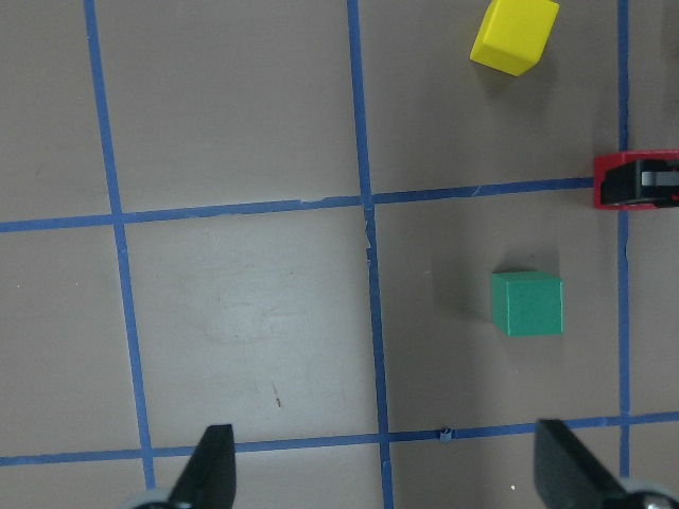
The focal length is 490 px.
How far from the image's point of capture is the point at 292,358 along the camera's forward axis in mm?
483

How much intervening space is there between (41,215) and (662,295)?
1.965 feet

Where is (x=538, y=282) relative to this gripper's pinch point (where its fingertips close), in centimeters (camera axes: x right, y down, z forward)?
(15.5, -3.5, 26.1)

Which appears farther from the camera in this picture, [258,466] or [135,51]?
[258,466]

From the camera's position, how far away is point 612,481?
4.36 inches

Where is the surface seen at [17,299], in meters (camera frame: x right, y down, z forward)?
(-0.317, 0.042, 0.478)

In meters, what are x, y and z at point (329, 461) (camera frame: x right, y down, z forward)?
(-0.013, 0.207, 0.496)

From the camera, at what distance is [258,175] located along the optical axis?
0.462m

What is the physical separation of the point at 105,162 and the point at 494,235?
0.373 metres

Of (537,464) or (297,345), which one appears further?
(297,345)

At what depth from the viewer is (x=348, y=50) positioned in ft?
1.470

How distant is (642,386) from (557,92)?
0.973ft

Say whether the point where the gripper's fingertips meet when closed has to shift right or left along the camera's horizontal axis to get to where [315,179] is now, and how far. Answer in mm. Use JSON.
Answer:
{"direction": "left", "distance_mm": 38}

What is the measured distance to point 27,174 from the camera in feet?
1.520

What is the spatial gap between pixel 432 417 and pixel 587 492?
1.286 feet

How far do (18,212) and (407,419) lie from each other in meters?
0.426

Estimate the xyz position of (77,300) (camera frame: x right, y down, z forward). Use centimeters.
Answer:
(-25.7, 4.3, 47.8)

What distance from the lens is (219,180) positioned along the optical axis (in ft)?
1.520

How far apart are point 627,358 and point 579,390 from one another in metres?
0.055

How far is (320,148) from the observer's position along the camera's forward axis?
45.9 cm

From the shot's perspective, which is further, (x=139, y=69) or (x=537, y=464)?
(x=139, y=69)

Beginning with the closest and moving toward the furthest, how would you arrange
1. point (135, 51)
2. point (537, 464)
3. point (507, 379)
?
point (537, 464) < point (135, 51) < point (507, 379)

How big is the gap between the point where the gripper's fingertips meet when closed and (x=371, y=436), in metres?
0.354

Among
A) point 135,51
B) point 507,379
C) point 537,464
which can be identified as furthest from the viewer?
point 507,379

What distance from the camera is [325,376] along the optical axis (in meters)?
0.485

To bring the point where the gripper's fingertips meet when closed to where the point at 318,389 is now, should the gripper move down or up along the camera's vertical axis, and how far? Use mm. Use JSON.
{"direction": "down", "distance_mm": 74}

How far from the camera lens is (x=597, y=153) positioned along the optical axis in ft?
1.498
